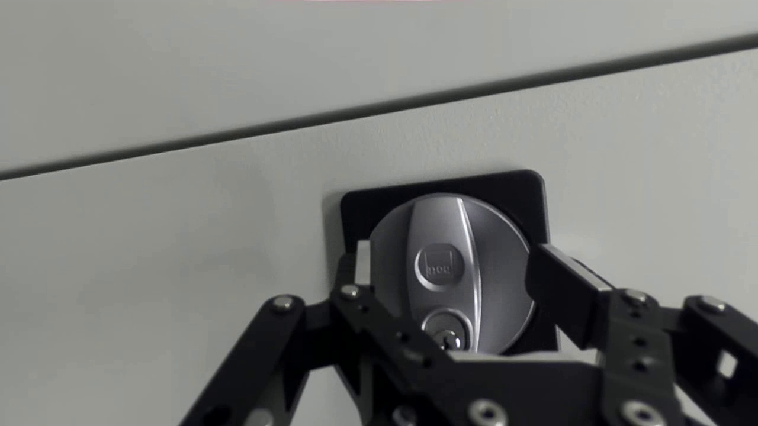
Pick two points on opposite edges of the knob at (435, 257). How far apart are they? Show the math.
Real span ≈ 7.3 cm
Opposite edges: (374, 227), (534, 307)
Span in pixels = √((534 − 374)² + (307 − 227)²) = 179 px
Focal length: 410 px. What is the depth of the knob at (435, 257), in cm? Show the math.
Depth = focal length × real span ÷ span in pixels = 410 × 7.3 ÷ 179 = 16.7 cm
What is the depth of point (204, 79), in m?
0.210
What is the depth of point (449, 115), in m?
0.175
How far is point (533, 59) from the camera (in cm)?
16.8
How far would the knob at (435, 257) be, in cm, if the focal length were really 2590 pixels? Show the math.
Depth = focal length × real span ÷ span in pixels = 2590 × 7.3 ÷ 179 = 105.6 cm
